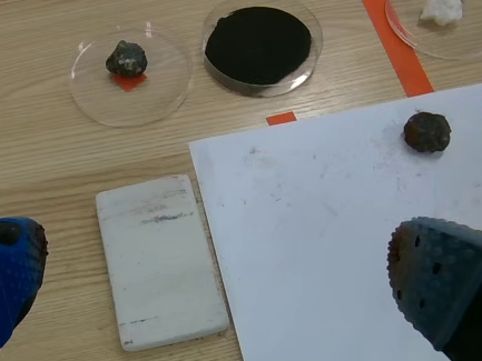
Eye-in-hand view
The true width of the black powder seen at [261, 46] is 2.9 inches.
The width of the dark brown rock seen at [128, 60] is 1.0 inches.
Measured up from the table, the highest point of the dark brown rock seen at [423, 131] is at 0.7 inches.
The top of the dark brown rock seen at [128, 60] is 0.7 inches above the table.
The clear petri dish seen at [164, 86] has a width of 3.6 inches.
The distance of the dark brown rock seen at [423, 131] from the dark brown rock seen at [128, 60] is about 8.1 inches.
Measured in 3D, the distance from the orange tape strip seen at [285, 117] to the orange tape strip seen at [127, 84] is 4.6 inches.
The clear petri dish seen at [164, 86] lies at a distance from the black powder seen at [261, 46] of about 3.1 inches.
